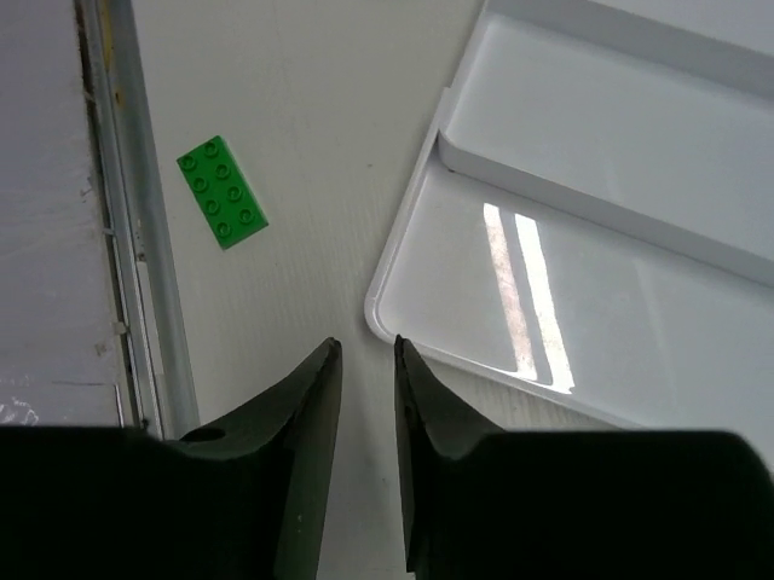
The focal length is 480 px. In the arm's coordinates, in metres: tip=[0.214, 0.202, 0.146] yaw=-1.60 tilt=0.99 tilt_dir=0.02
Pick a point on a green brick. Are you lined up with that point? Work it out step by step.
Green brick: at (219, 186)
Going straight down, the gripper lands at: (393, 347)
Gap right in the picture: about -0.107 m
Gap up in the picture: about 0.098 m
Picture right, in the arm's axes = (cos(yaw), sin(yaw)) = (cos(-1.60), sin(-1.60)) = (-0.029, -1.000)
Picture up, in the arm's axes = (-sin(yaw), cos(yaw)) = (1.000, -0.029)
Move = gap right * picture right + gap up * picture up = -0.107 * (-0.029, -1.000) + 0.098 * (1.000, -0.029) = (0.101, 0.104) m
Target = tip + move = (0.214, 0.202) + (0.101, 0.104) = (0.315, 0.306) m
Length of the move = sqrt(0.101^2 + 0.104^2) = 0.145 m
Lined up (within 0.02 m)? 0.145 >= 0.02, so no
